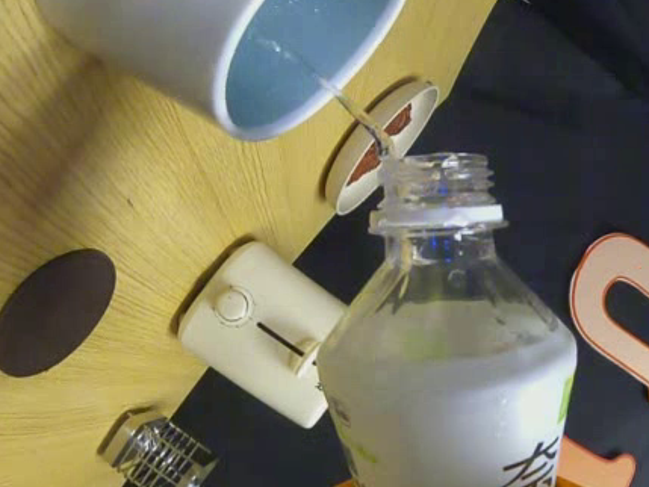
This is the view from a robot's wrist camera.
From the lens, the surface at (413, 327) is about 3.7 inches away.
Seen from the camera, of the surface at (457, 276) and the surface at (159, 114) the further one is the surface at (159, 114).
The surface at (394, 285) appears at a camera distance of 4.1 inches.
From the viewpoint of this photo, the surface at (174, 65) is 3.6 inches away.
